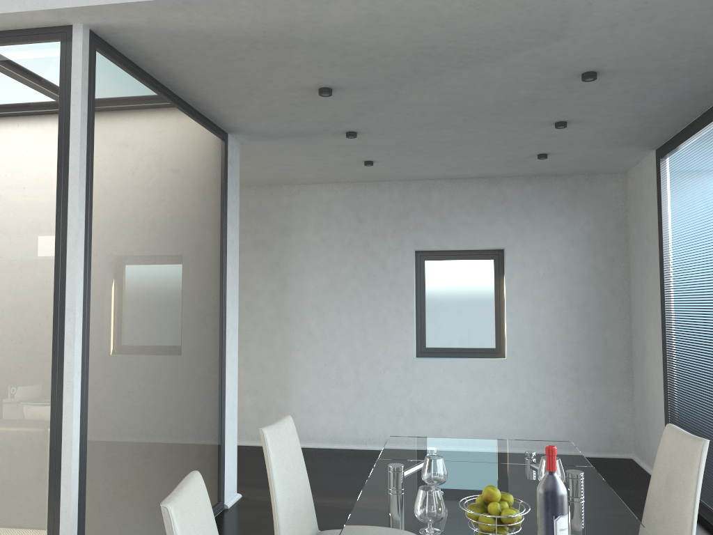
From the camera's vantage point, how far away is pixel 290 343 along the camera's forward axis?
20.9 ft

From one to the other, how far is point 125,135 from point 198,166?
89 centimetres

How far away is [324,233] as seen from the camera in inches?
251

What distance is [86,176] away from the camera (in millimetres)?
2786

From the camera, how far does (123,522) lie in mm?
3067

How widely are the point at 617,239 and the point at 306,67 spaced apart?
154 inches

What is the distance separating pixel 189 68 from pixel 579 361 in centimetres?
446

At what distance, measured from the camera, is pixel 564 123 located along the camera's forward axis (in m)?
4.27

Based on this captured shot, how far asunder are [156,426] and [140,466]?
0.78ft

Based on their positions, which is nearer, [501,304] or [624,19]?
[624,19]

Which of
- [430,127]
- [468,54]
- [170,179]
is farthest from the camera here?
[430,127]

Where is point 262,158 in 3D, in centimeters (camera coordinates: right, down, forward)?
(-81, -94, 531)

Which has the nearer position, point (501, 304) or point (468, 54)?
point (468, 54)

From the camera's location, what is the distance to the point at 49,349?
107 inches

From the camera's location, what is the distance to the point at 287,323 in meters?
6.39

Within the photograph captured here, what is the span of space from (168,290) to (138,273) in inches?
14.3

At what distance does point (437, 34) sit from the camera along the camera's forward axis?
9.49 feet

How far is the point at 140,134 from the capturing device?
3.29 meters

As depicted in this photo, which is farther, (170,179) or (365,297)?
(365,297)

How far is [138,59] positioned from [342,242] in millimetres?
3424

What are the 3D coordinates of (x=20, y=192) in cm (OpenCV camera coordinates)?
(-151, -34, 278)

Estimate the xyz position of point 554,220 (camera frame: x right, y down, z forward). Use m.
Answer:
(1.94, -0.46, 6.03)

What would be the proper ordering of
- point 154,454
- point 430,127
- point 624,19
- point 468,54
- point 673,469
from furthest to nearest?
point 430,127
point 154,454
point 468,54
point 624,19
point 673,469
